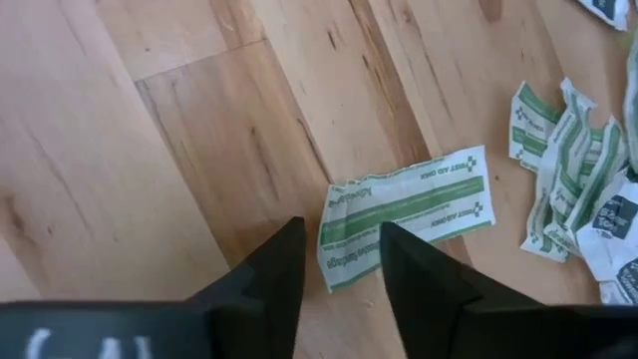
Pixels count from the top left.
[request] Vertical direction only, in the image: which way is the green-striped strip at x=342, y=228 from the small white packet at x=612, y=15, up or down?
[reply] Down.
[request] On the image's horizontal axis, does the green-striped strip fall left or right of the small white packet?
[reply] Left.
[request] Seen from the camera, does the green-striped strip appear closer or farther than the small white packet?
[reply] Closer.
